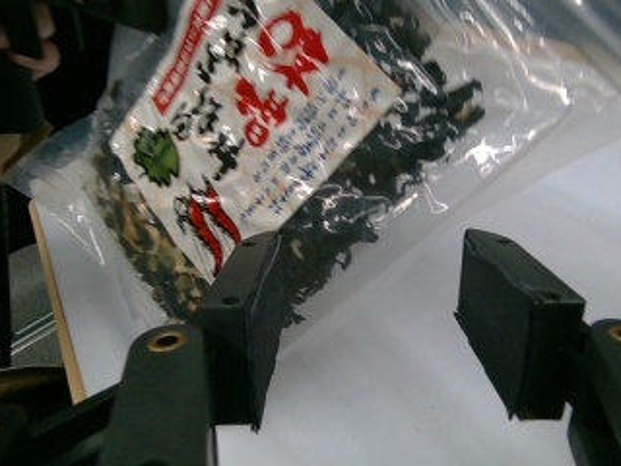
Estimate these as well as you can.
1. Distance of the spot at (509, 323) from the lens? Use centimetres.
7.6 centimetres
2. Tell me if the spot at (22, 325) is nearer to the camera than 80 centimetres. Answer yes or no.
no
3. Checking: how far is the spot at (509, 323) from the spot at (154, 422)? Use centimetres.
6.1 centimetres
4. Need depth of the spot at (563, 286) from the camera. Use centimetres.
7.1 centimetres
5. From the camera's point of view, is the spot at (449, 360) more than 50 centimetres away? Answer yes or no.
no
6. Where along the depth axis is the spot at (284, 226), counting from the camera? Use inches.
7.3 inches
